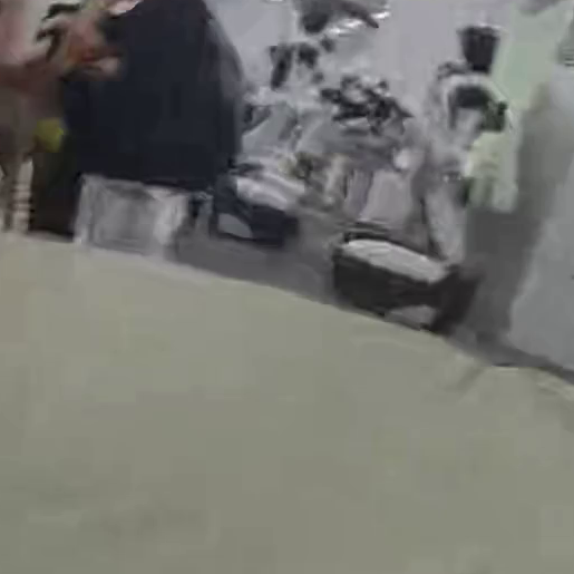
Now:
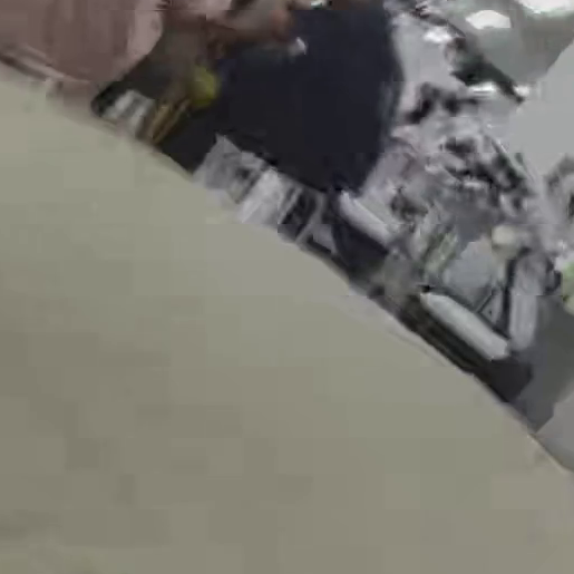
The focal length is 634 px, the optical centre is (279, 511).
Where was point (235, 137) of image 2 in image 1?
[100, 170]
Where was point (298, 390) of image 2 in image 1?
[153, 420]
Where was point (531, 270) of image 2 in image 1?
[435, 185]
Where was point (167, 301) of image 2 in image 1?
[1, 386]
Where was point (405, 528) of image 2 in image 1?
[288, 522]
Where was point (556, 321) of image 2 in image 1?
[482, 223]
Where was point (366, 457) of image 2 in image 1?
[238, 461]
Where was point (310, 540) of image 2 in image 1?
out of view
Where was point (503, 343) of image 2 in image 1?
[438, 264]
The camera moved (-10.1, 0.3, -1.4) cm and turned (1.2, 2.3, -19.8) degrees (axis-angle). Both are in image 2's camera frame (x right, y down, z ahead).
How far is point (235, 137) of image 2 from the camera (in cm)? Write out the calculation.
Match in image 1: (100, 170)
Lens distortion: too large to triangulate
Depth by eye ≈ 168.9 cm
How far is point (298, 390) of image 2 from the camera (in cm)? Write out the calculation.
Match in image 1: (153, 420)
Lens distortion: small
Without the rotation = (153, 420) rotated by (-1.2, -2.3, 19.8) degrees = (164, 391)
Shift in x = 164 - 298 = -134 px
Pixels from centre = 164 - 279 = -115 px
Depth = (focal length * move right - pixels from centre * move ahead) / shift = (634 * (-10.1) - (-115) * (-1.4)) / (-134) = (-6403.4 - 161) / (-134) = -6564.4 / (-134) = 49.0 cm
